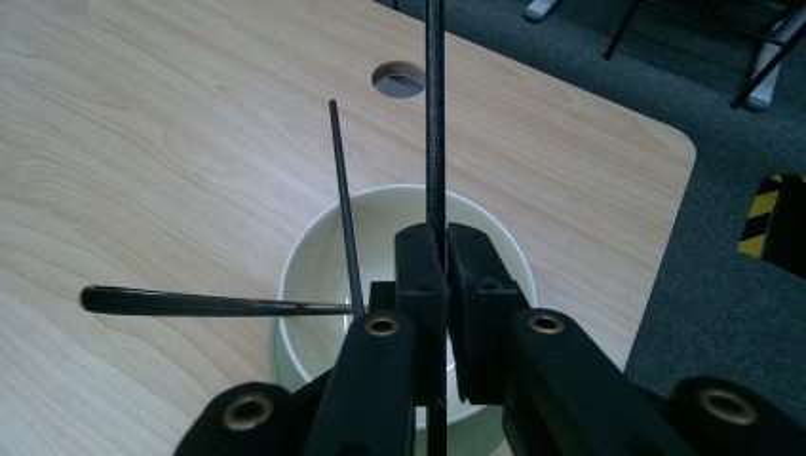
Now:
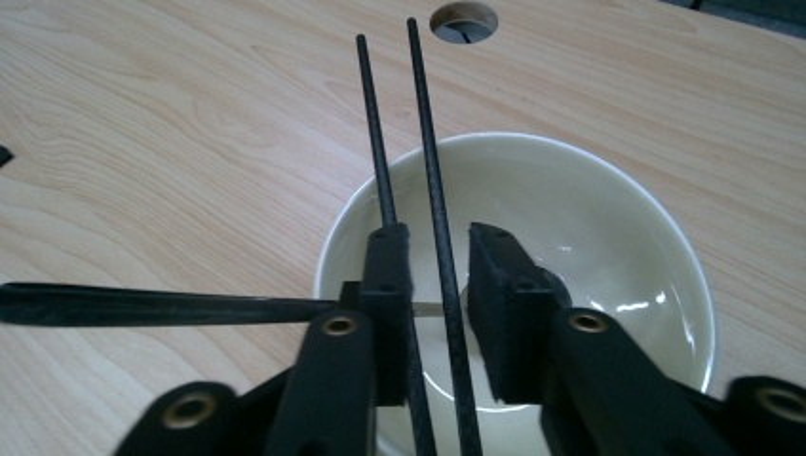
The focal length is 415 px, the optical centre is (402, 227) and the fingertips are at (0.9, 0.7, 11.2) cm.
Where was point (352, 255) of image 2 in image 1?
[309, 268]
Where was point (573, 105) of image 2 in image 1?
[479, 155]
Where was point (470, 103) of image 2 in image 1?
[401, 148]
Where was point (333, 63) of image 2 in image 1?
[289, 107]
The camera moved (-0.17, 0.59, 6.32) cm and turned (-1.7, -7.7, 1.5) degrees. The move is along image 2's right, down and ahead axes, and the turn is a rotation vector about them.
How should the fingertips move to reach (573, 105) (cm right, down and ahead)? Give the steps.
Same point in image 1: (479, 155)
Lens distortion: small
Without the rotation = (479, 155) rotated by (1.7, 7.7, -1.5) degrees = (537, 137)
Shift in x = 537 − 573 = -36 px
Pixels from centre = 537 − 402 = 135 px
Depth = (focal length × move right − pixels from centre × move ahead) ÷ shift = (415 × (-0.17) − 135 × 6.32) ÷ (-36) = (-70.55 − 853.2) ÷ (-36) = -923.75 ÷ (-36) = 25.7 cm
Right of the camera = (x − centre x) × depth ÷ focal length = (573 − 402) × 25.7 ÷ 415 = 10.6 cm
Down from the camera = (y − centre y) × depth ÷ focal length = (105 − 227) × 25.7 ÷ 415 = -7.6 cm
Offset = (right, down, depth) − fingertips = (10.6, -7.6, 25.7) − (0.9, 0.7, 11.2) = (9.7, -8.3, 14.5) cm
Between the fingers? no
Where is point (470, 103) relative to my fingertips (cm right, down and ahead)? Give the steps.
Same point in image 1: (401, 148)
Lens distortion: small
Without the rotation = (401, 148) rotated by (1.7, 7.7, -1.5) degrees = (455, 134)
Shift in y = 134 − 103 = 31 px
Pixels from centre = 134 − 227 = -93 px
Depth = (focal length × move down − pixels from centre × move ahead) ÷ shift = (415 × 0.59 − (-93) × 6.32) ÷ 31 = (244.85 − (-587.76)) ÷ 31 = 832.61 ÷ 31 = 26.9 cm
Right of the camera = (x − centre x) × depth ÷ focal length = (470 − 402) × 26.9 ÷ 415 = 4.4 cm
Down from the camera = (y − centre y) × depth ÷ focal length = (103 − 227) × 26.9 ÷ 415 = -8.0 cm
Offset = (right, down, depth) − fingertips = (4.4, -8.0, 26.9) − (0.9, 0.7, 11.2) = (3.5, -8.7, 15.7) cm
Between the fingers? no
